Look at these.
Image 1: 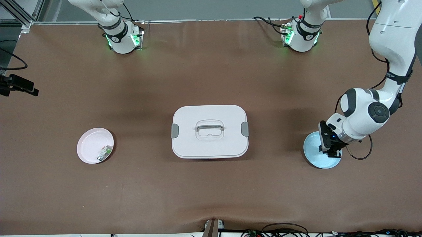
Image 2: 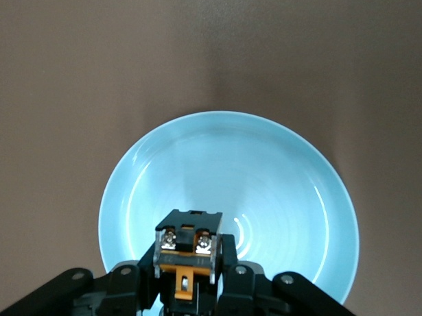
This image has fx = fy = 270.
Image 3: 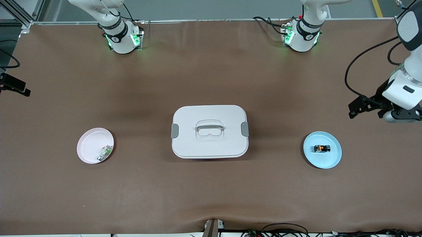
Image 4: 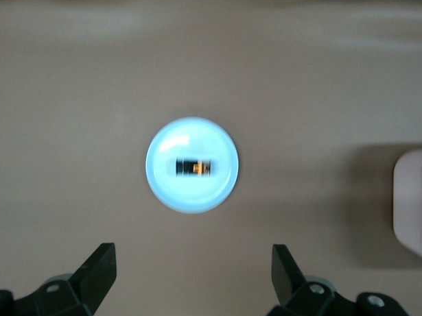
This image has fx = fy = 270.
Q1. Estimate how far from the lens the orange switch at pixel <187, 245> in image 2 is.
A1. About 11.7 centimetres

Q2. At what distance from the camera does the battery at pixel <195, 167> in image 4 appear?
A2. About 52.2 centimetres

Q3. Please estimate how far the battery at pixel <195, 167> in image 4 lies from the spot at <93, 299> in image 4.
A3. About 40.1 centimetres

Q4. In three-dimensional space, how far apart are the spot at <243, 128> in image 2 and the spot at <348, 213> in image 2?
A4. About 9.0 centimetres

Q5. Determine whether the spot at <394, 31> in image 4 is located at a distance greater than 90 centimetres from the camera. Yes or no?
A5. No

